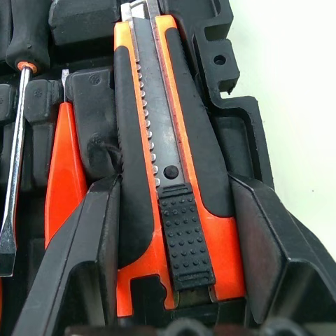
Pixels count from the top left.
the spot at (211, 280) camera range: 8.4 cm.
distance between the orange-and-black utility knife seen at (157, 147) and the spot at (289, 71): 8.7 cm.
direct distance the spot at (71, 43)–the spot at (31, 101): 3.8 cm.
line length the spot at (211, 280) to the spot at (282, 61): 11.9 cm.
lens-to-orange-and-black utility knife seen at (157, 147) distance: 10.7 cm.
